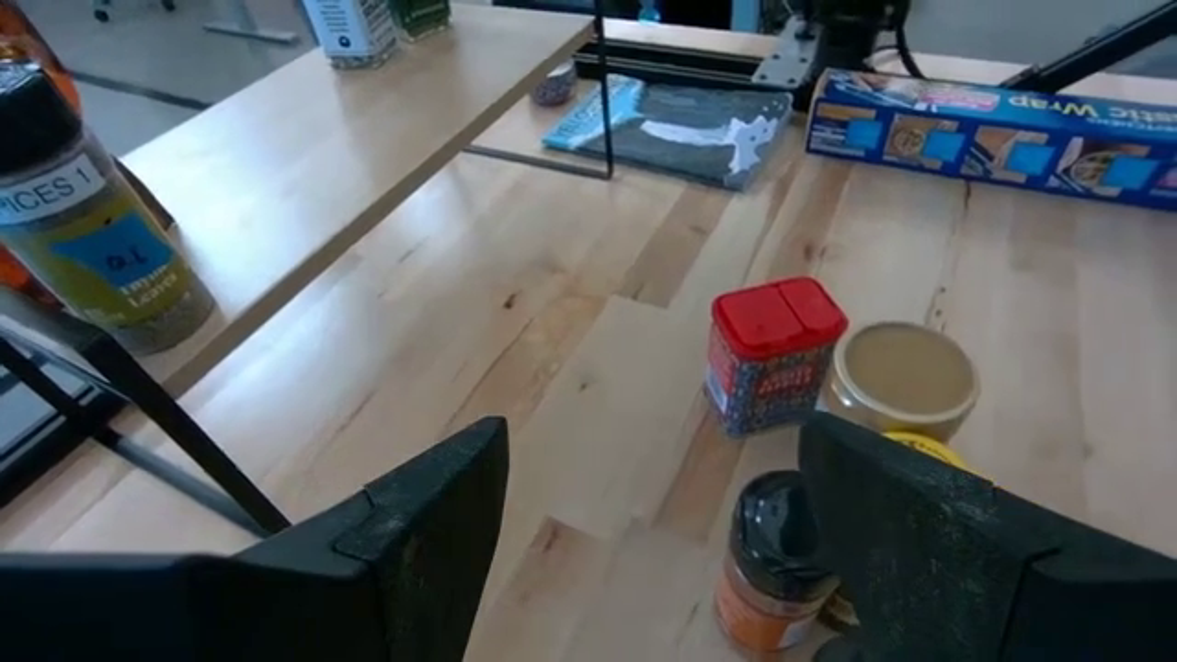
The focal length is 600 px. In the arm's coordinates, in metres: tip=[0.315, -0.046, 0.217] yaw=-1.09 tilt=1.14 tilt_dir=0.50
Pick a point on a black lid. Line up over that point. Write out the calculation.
Black lid: pixel (39, 118)
Going straight down, the gripper lands: below the image
Error right in the image ≈ -0.185 m
Error up in the image ≈ 0.118 m
Image right, in the arm's axes = (cos(yaw), sin(yaw)) = (cos(-1.09), sin(-1.09)) = (0.462, -0.887)
Image up, in the arm's axes = (-sin(yaw), cos(yaw)) = (0.887, 0.462)
Move = error right * image right + error up * image up = -0.185 * (0.462, -0.887) + 0.118 * (0.887, 0.462) = (0.019, 0.219) m
Target = tip + move = (0.315, -0.046) + (0.019, 0.219) = (0.334, 0.173) m
Length of the move = sqrt(0.019^2 + 0.219^2) = 0.220 m
Lined up already (within 0.02 m)? 0.220 >= 0.02, so no
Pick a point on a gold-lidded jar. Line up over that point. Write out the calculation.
Gold-lidded jar: pixel (902, 387)
Going straight down, the gripper lands: below the image
Error right in the image ≈ 0.116 m
Error up in the image ≈ 0.100 m
Image right, in the arm's axes = (cos(yaw), sin(yaw)) = (cos(-1.09), sin(-1.09)) = (0.462, -0.887)
Image up, in the arm's axes = (-sin(yaw), cos(yaw)) = (0.887, 0.462)
Move = error right * image right + error up * image up = 0.116 * (0.462, -0.887) + 0.100 * (0.887, 0.462) = (0.142, -0.057) m
Target = tip + move = (0.315, -0.046) + (0.142, -0.057) = (0.457, -0.103) m
Length of the move = sqrt(0.142^2 + (-0.057)^2) = 0.153 m
Lined up already (within 0.02 m)? 0.153 >= 0.02, so no
